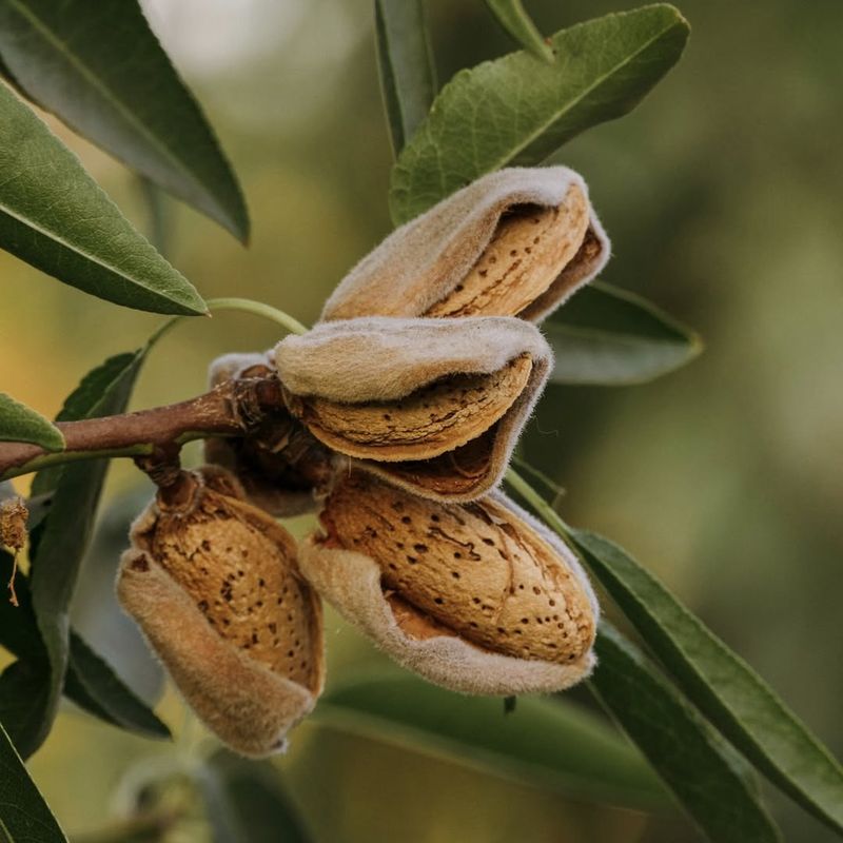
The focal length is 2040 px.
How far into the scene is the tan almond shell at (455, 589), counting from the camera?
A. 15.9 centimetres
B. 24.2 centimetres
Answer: B. 24.2 centimetres
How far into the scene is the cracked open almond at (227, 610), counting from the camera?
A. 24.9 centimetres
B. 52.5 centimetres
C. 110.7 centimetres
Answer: A. 24.9 centimetres
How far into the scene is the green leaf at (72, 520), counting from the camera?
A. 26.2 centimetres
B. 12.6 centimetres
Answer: A. 26.2 centimetres
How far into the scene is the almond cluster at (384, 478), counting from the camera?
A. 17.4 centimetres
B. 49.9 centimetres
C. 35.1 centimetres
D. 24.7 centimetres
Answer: D. 24.7 centimetres
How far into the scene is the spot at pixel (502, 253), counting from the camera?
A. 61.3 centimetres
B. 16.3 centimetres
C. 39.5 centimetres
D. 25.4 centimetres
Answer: D. 25.4 centimetres
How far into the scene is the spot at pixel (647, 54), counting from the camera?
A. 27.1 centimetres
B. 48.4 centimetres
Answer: A. 27.1 centimetres
